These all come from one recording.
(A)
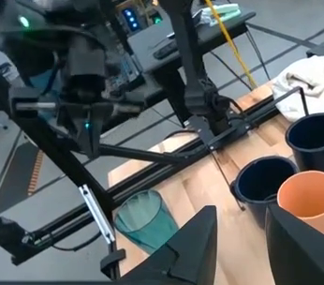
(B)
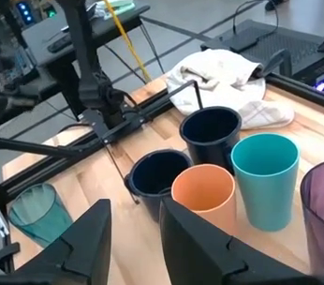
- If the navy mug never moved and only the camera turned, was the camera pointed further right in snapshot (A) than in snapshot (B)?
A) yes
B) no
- B
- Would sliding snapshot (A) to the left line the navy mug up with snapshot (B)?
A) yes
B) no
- A
